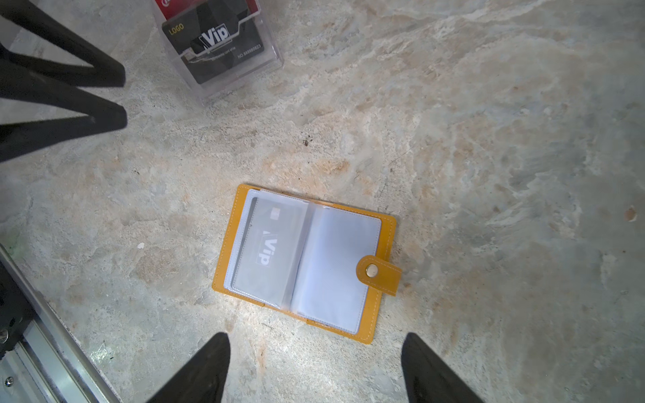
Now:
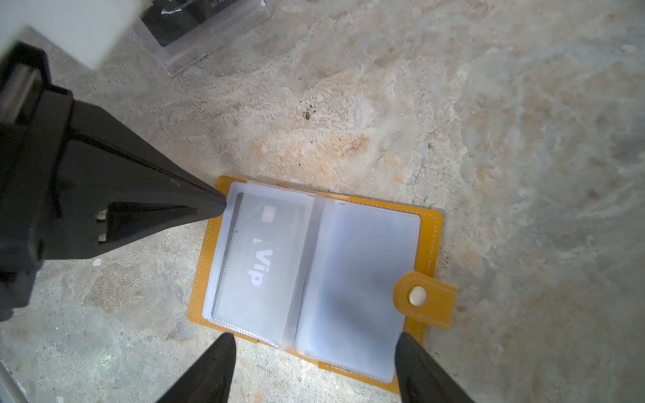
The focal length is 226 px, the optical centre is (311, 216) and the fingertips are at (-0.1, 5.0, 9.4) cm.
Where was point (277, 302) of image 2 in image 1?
[279, 277]
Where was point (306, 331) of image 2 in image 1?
[299, 298]
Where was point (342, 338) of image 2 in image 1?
[324, 303]
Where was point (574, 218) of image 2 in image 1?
[484, 225]
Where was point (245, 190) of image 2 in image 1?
[258, 195]
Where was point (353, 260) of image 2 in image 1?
[334, 249]
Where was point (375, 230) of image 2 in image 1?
[350, 228]
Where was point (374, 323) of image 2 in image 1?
[347, 292]
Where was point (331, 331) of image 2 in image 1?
[317, 298]
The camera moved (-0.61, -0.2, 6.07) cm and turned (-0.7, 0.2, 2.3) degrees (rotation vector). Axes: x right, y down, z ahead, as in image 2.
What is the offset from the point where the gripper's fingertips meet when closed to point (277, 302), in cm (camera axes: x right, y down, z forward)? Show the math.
Same point in image 1: (279, 277)
Lens distortion: small
Corrected for the turn = (279, 277) rotated by (0.7, -0.2, -2.3) degrees = (281, 275)
Disparity in y = 275 - 302 = -27 px
Pixels from centre = 275 - 216 = 59 px
Depth = (focal length * move down - pixels from centre * move ahead) / disparity = (226 * (-0.2) - 59 * 6.07) / (-27) = (-45.2 - 358.13) / (-27) = -403.33 / (-27) = 14.9 cm
Right of the camera: about -2.2 cm
Down from the camera: about 5.2 cm
From the fingertips = (right, down, depth) - fingertips = (-2.2, 5.2, 14.9) - (-0.1, 5.0, 9.4) = (-2.1, 0.2, 5.5) cm
Between the fingers? no
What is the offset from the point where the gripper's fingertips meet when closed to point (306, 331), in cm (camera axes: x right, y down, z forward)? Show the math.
Same point in image 1: (299, 298)
Lens distortion: small
Corrected for the turn = (299, 298) rotated by (0.7, -0.2, -2.3) degrees = (301, 295)
Disparity in y = 295 - 331 = -36 px
Pixels from centre = 295 - 216 = 79 px
Depth = (focal length * move down - pixels from centre * move ahead) / disparity = (226 * (-0.2) - 79 * 6.07) / (-36) = (-45.2 - 479.53) / (-36) = -524.73 / (-36) = 14.6 cm
Right of the camera: about -0.3 cm
Down from the camera: about 6.9 cm
From the fingertips = (right, down, depth) - fingertips = (-0.3, 6.9, 14.6) - (-0.1, 5.0, 9.4) = (-0.2, 1.9, 5.2) cm
Between the fingers? no
